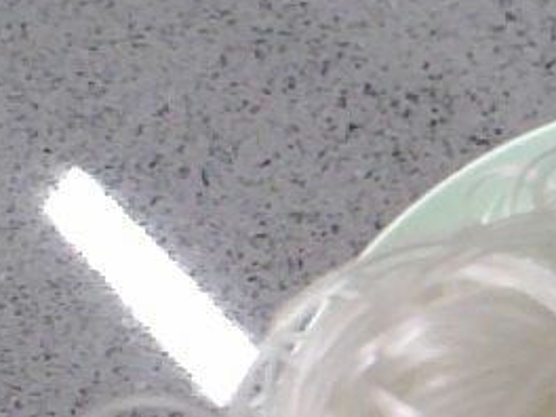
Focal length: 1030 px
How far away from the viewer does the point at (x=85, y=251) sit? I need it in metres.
Around 0.330 m.
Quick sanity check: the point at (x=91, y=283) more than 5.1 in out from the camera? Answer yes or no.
Yes.
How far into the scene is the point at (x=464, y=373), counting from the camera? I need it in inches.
It's roughly 5.4 in from the lens.
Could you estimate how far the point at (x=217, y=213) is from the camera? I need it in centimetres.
It's about 30.3 cm away.
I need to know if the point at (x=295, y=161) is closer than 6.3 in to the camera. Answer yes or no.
No.
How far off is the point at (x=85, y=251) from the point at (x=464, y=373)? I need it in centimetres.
Estimated: 21.1 cm.
